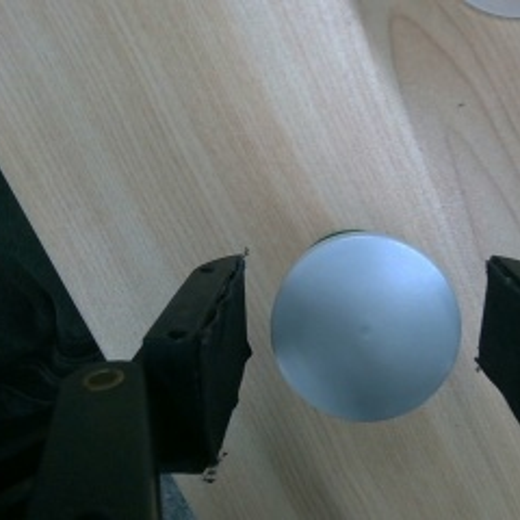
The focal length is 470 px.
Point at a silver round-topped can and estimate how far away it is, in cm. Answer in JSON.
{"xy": [365, 326], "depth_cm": 10.1}
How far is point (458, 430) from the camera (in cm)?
15.5
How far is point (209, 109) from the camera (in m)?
0.147
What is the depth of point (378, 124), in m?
0.147
